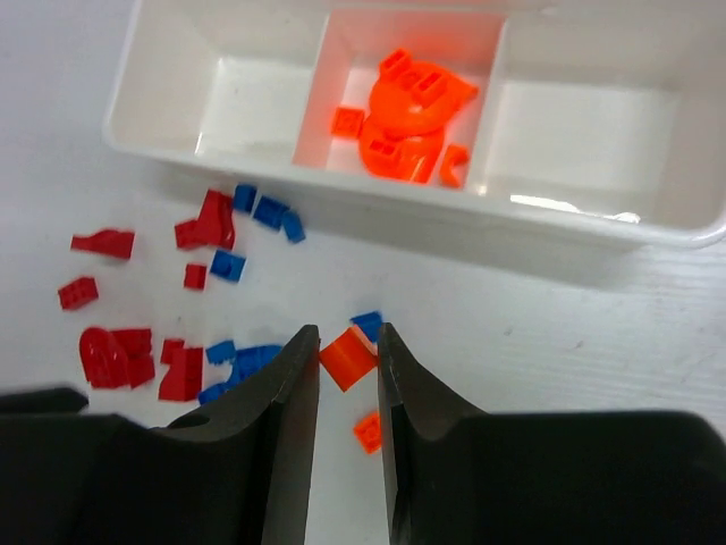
**Question:** Tell me the distance from the camera to the spot at pixel x=85, y=25.
**Answer:** 13.1 in

**Question:** need distance the orange brick located at x=348, y=358 to the spot at pixel x=224, y=154
**Answer:** 7.7 in

**Question:** Tell me the distance from the camera to the orange brick located at x=348, y=358.
**Answer:** 5.3 in

